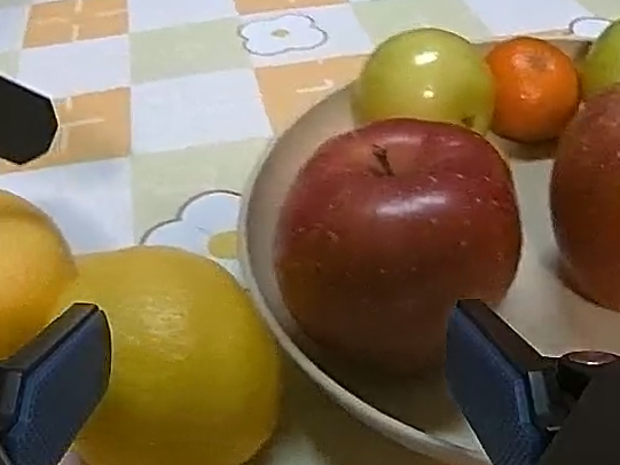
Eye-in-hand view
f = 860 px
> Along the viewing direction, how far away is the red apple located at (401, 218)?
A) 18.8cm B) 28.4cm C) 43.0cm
A
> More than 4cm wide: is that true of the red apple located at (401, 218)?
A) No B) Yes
B
